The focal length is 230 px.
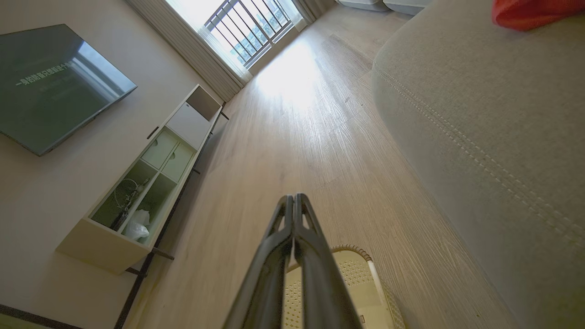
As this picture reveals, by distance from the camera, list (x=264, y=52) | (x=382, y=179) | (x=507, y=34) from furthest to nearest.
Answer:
(x=264, y=52)
(x=382, y=179)
(x=507, y=34)

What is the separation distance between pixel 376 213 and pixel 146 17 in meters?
3.640

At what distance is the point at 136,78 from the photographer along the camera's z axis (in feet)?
7.291

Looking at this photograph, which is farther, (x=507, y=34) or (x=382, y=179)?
(x=382, y=179)

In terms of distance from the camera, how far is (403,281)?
467 millimetres

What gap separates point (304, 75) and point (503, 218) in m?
1.801

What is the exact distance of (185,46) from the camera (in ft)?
9.857

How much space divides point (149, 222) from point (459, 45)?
5.412ft

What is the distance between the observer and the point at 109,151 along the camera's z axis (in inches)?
64.54

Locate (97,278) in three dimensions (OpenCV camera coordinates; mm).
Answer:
(-1087, 643, 1220)

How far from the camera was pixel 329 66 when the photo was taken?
5.039 ft

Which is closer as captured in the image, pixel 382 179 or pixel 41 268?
pixel 382 179

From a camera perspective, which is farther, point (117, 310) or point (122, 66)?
point (122, 66)

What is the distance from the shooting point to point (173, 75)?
2730 mm

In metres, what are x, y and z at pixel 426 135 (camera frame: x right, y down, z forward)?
(0.166, -0.035, 0.276)

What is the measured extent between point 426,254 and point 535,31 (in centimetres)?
42.7

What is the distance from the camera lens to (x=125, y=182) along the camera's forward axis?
1.433 m

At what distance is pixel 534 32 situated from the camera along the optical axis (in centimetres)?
18.5

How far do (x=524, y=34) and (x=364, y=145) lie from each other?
0.622 m

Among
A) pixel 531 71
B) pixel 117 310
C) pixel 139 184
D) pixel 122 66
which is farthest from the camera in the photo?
pixel 122 66

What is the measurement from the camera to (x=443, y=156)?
9.91 inches

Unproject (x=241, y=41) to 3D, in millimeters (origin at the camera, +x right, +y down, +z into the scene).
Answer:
(-733, -1787, 3247)

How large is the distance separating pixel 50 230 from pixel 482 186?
178.6 centimetres
